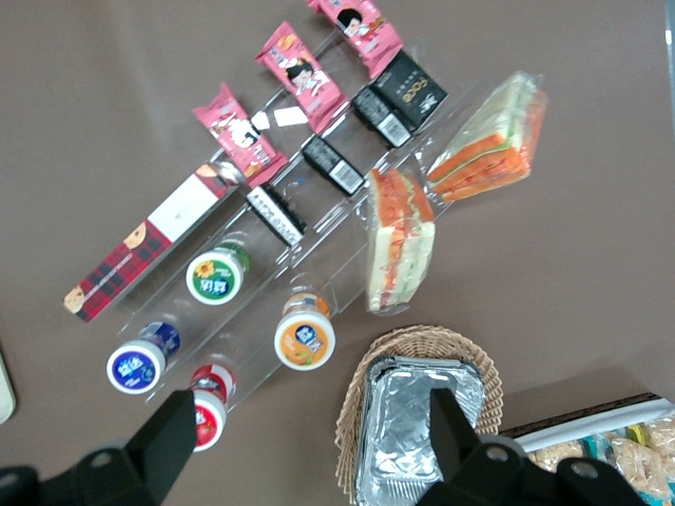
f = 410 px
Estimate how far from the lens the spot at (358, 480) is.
I'd say 56.4 cm.

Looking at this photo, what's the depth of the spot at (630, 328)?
The depth is 64.6 cm.

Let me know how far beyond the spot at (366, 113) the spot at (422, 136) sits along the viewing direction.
It's 13.8 cm deeper.

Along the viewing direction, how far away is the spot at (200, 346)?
The camera is 59.7 cm from the spot at (200, 346).

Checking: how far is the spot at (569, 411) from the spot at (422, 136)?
Estimated: 50.8 cm.

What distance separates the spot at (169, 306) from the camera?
Roughly 58.3 cm from the viewpoint.

